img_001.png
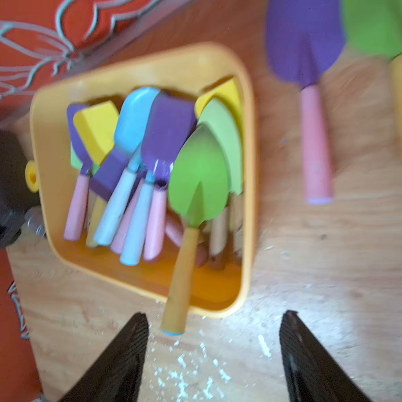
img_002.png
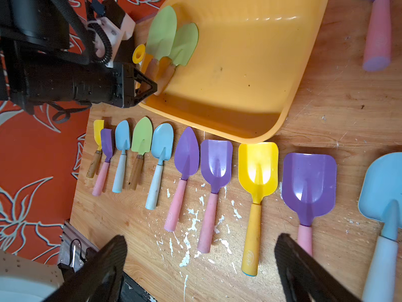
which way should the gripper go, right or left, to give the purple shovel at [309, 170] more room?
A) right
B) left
B)
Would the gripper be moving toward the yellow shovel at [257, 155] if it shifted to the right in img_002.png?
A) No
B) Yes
B)
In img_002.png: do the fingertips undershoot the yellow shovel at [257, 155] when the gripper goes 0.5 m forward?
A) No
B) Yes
A)
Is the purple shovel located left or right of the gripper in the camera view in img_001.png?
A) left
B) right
B)
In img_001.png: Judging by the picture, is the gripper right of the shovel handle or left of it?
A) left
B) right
A)
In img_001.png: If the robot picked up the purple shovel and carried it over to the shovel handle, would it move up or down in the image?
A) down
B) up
A)
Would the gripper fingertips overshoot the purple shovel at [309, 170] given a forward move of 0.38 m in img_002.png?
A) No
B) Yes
B)
